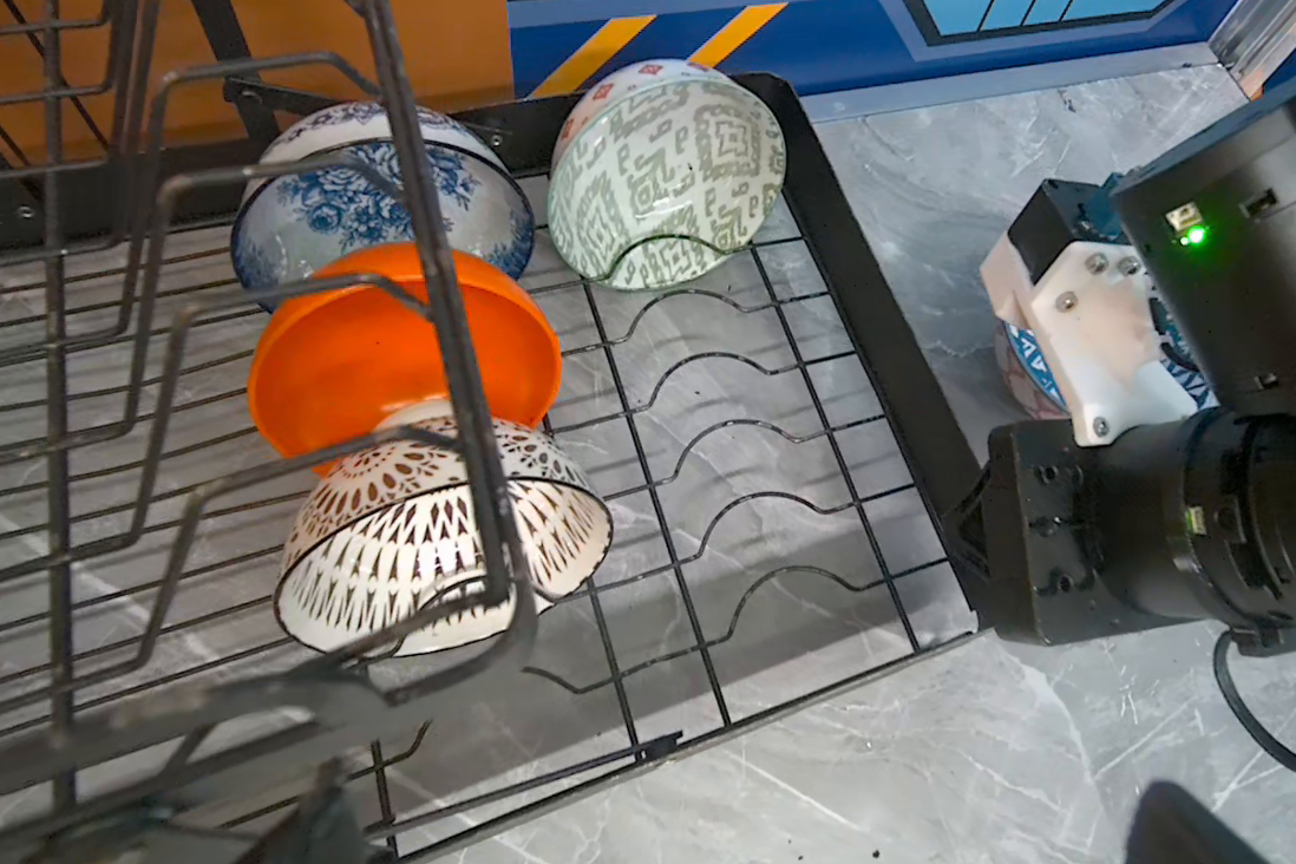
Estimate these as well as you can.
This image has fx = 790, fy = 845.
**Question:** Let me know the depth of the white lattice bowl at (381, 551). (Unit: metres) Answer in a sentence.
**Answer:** The white lattice bowl at (381, 551) lies at roughly 0.249 m from the camera.

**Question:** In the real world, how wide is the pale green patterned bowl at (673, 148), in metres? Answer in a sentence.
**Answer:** The span of the pale green patterned bowl at (673, 148) from edge to edge is 0.104 m.

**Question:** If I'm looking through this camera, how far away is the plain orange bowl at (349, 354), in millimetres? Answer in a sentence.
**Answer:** The plain orange bowl at (349, 354) lies at roughly 290 mm from the camera.

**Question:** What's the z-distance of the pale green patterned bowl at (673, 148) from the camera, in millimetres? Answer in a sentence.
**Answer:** In this image, the depth of the pale green patterned bowl at (673, 148) is roughly 354 mm.

